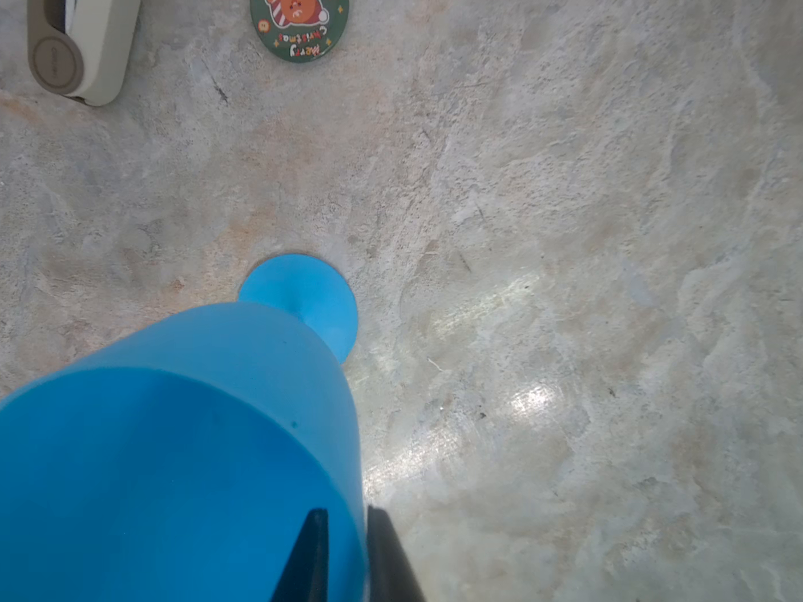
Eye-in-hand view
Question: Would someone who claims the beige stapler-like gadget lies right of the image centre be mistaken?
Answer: yes

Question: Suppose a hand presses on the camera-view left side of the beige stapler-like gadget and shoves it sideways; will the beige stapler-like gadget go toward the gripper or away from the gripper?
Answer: toward the gripper

